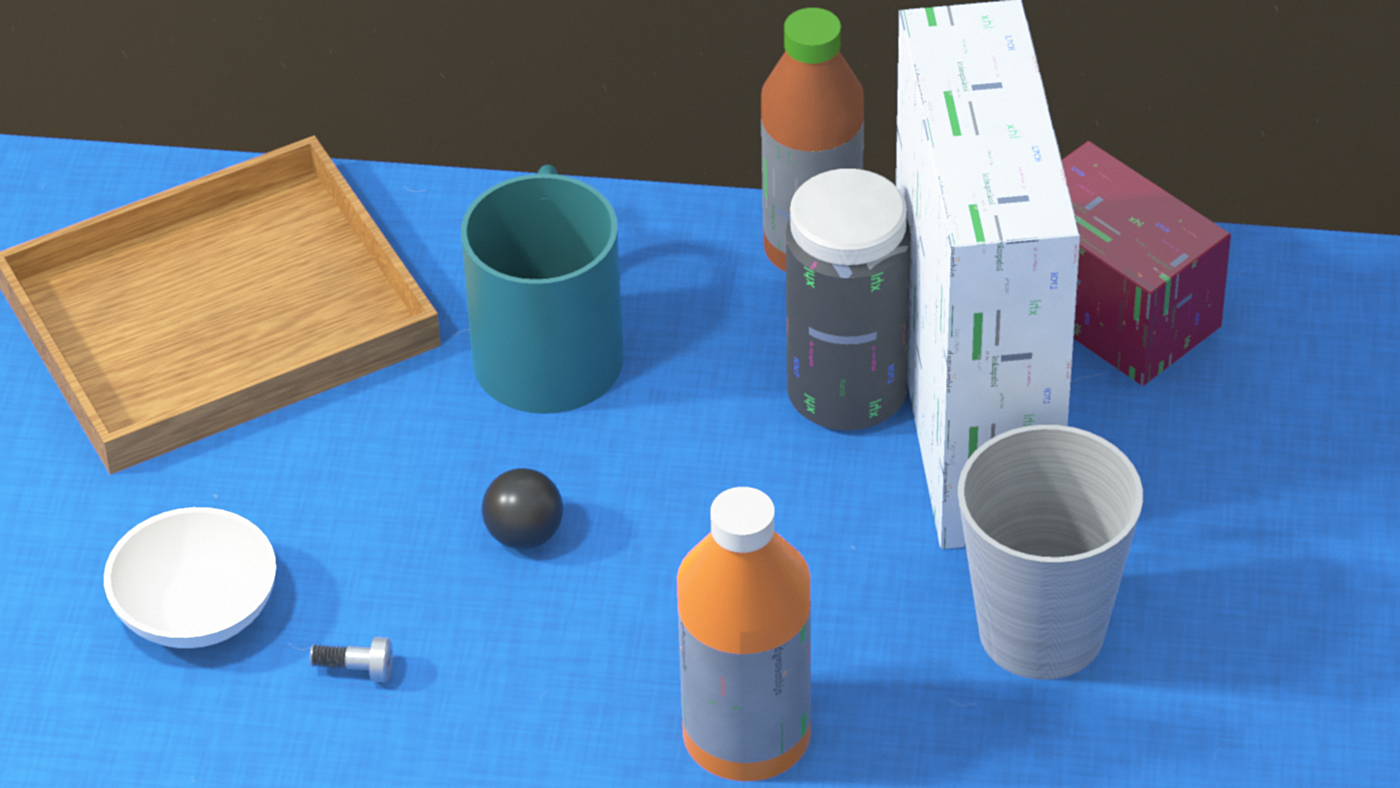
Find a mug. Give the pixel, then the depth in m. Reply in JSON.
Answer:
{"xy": [543, 320], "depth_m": 2.176}

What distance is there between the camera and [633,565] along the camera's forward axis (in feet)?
7.06

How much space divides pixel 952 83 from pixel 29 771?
1.899 ft

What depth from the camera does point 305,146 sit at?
2.34 metres

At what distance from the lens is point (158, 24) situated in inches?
109.99

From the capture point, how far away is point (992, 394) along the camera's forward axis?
6.800 ft

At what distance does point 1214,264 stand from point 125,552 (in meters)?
0.60

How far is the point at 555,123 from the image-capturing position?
281.4cm

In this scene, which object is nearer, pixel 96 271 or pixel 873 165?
pixel 96 271

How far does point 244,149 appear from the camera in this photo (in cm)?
287.0

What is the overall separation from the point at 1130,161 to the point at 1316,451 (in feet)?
1.99

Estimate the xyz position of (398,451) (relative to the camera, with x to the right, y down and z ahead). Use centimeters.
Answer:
(-16.2, 3.1, 221.2)

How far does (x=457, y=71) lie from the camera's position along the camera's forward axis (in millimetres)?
2790

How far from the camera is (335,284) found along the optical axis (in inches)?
90.37

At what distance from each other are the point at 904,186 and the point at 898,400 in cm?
12.2

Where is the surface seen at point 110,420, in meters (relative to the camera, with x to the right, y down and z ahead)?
(-0.319, 0.014, 2.228)

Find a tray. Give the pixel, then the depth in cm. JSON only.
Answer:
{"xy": [215, 303], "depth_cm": 228.7}

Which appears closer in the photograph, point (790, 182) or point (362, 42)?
point (790, 182)

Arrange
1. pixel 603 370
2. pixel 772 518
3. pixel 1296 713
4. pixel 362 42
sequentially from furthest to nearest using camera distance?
pixel 362 42 > pixel 603 370 > pixel 1296 713 > pixel 772 518
